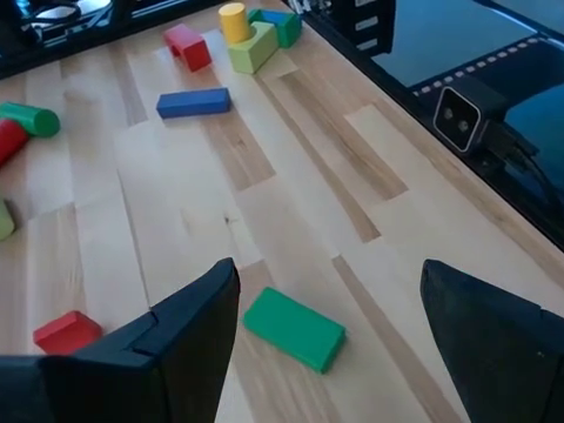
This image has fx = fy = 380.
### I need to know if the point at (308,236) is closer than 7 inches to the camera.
no

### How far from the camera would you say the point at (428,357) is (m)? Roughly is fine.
It's about 0.22 meters away.

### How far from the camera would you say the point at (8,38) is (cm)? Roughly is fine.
It's roughly 50 centimeters from the lens.

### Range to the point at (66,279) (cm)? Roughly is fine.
I'd say 30 centimeters.

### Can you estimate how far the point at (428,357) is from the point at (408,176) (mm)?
Just about 147 millimeters.

